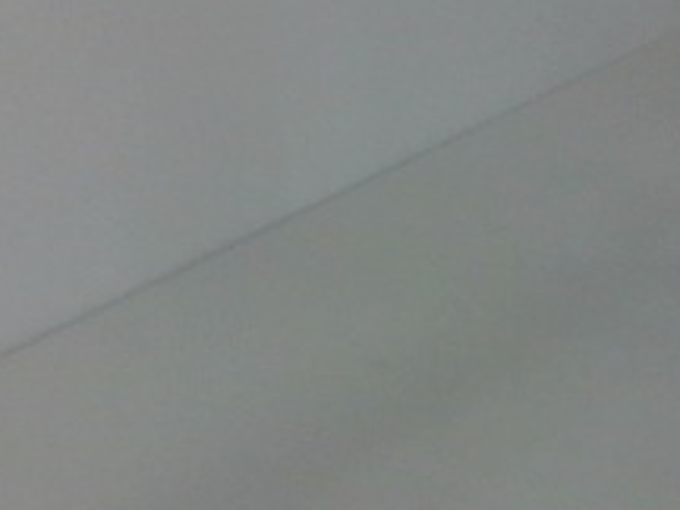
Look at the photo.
(1) Can you tell how far the spot at pixel (417, 470) is from the camera?
Solution: approximately 62.1 centimeters
(2) Kindly provide the distance between the spot at pixel (105, 146) and the spot at pixel (606, 461).
Solution: approximately 29.2 centimeters
(3) What's the as-the-crow-flies distance from the spot at pixel (624, 143) to the spot at pixel (417, 470)?
Solution: approximately 28.3 centimeters
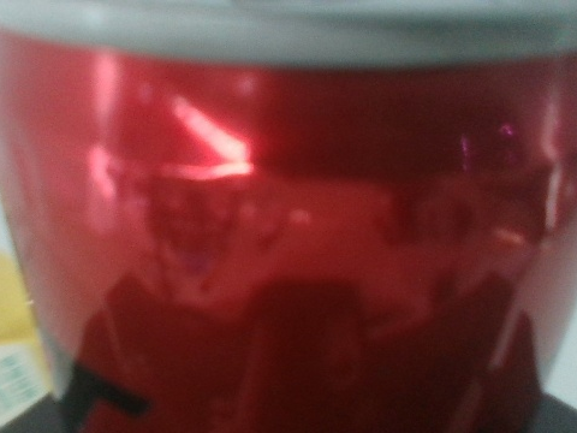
(4) Can you tell how far the spot at pixel (71, 395) is from the camera?
Solution: approximately 8.5 centimeters
(5) Kindly provide the distance between the spot at pixel (530, 397) and the spot at pixel (31, 398).
Solution: approximately 21.7 centimeters
(6) What's the as-the-crow-flies distance from the spot at pixel (71, 395) to the spot at pixel (149, 344)?
Solution: approximately 16.3 centimeters
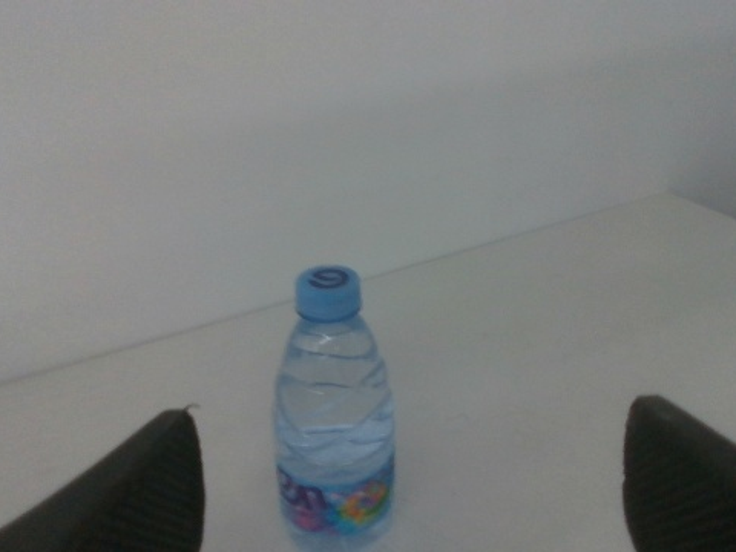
(7) Can you tell how far the bottle seen at (336, 416) is from the camera?
Solution: approximately 33.2 centimeters
(8) Kindly provide the distance between the bottle seen at (336, 416) and the spot at pixel (673, 514).
Solution: approximately 24.2 centimeters
(9) What's the as-the-crow-flies distance from the spot at pixel (506, 321) to the spot at pixel (331, 59)?
Solution: approximately 26.3 centimeters
